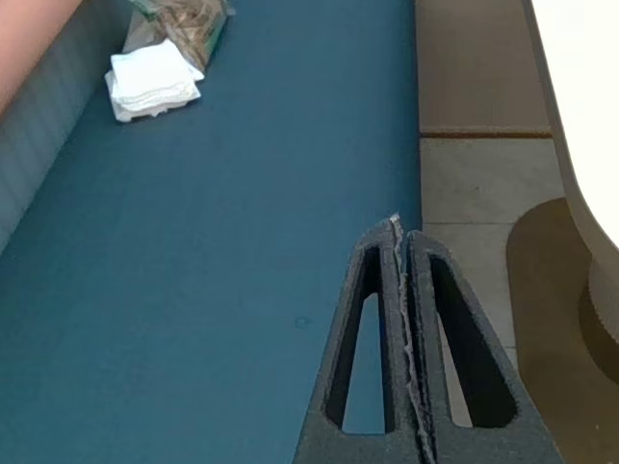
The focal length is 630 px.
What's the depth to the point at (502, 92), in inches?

63.0 in or so.

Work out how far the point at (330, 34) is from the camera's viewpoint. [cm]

The camera is 114.2 cm from the point at (330, 34).

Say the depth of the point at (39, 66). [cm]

About 93.7 cm from the camera.

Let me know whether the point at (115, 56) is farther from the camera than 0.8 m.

yes

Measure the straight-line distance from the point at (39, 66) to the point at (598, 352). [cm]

The distance is about 105.0 cm.

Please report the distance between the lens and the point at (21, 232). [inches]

It's roughly 33.1 in from the lens.

